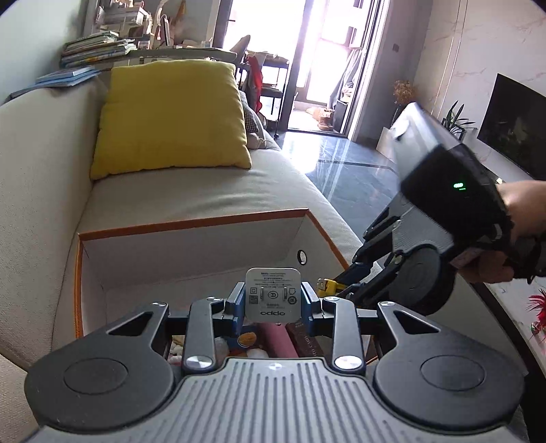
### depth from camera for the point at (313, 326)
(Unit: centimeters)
approximately 10.0 centimeters

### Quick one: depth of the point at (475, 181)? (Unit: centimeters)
approximately 8.3 centimeters

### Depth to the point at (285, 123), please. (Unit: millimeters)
approximately 2347 millimeters

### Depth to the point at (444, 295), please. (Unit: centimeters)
approximately 12.2 centimeters

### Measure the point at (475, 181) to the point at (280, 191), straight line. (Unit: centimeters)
approximately 56.3 centimeters

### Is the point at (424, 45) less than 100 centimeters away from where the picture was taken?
no

